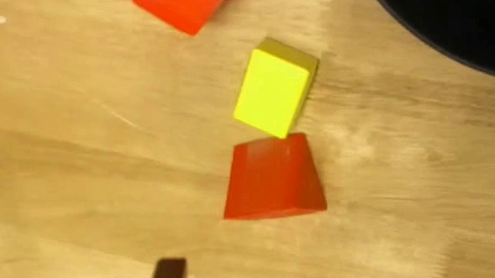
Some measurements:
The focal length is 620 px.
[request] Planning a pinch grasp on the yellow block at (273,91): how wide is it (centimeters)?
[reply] 3 centimeters, roughly.
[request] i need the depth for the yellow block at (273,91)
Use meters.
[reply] Approximately 0.28 meters.
